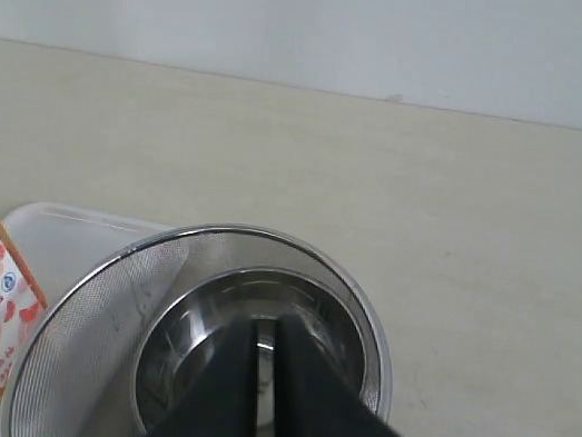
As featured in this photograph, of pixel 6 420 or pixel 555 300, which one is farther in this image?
pixel 555 300

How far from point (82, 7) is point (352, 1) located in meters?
0.378

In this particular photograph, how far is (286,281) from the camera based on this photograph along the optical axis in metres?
0.374

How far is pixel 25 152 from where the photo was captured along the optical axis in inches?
24.42

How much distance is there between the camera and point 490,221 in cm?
50.2

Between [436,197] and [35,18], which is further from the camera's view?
[35,18]

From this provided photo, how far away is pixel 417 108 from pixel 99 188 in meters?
0.370

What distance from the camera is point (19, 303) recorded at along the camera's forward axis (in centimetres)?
40.7

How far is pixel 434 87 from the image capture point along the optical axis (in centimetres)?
61.5

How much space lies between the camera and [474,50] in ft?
1.865

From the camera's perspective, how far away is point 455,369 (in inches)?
15.54

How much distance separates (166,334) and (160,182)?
245 mm

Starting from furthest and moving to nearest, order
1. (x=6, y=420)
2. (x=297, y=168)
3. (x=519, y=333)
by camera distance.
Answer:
(x=297, y=168), (x=519, y=333), (x=6, y=420)

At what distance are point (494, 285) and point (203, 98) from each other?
417mm

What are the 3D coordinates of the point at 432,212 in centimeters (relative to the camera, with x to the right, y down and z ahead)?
(13.1, -0.5, 51.5)

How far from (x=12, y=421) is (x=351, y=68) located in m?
0.491

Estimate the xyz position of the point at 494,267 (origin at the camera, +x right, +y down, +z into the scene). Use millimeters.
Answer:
(167, 40, 462)

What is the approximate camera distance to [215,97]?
689 millimetres

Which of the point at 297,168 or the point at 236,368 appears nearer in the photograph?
the point at 236,368

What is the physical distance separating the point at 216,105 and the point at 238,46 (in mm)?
77

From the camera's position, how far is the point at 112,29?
732 mm

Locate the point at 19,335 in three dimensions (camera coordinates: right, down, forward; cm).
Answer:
(-20.5, 8.8, 41.0)

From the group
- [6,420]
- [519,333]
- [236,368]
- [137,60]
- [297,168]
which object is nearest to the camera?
[236,368]
